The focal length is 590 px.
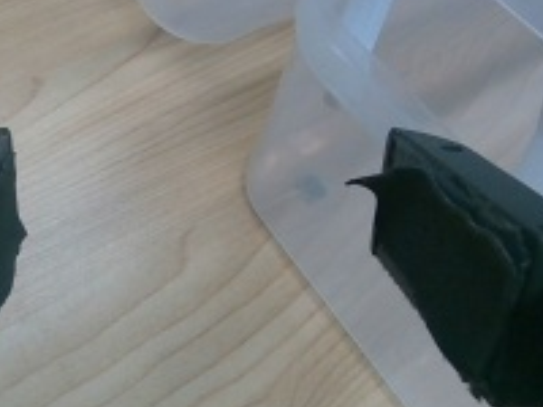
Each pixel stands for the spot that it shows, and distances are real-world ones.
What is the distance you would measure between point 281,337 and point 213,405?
0.035 meters

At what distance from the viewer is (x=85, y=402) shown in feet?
0.634

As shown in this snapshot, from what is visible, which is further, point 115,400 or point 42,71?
point 42,71

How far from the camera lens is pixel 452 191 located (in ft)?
0.308

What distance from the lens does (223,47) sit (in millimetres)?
281

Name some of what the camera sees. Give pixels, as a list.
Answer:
- box [395,118]

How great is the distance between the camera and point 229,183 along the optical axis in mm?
247

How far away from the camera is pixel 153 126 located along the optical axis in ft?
0.822

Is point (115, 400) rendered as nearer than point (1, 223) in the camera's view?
No

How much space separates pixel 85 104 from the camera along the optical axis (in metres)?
0.247

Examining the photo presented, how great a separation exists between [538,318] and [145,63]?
0.719ft

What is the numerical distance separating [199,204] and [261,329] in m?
0.055

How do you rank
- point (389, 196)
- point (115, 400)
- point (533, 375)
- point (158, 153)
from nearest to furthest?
point (533, 375)
point (389, 196)
point (115, 400)
point (158, 153)

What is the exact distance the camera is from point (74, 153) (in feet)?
0.771

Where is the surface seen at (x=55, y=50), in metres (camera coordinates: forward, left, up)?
(0.256, 0.099, 0.071)

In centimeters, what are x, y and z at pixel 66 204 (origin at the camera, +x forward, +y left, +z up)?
(22.4, 8.1, -0.1)

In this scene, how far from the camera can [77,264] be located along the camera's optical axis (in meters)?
0.214

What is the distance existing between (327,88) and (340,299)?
9.3 cm
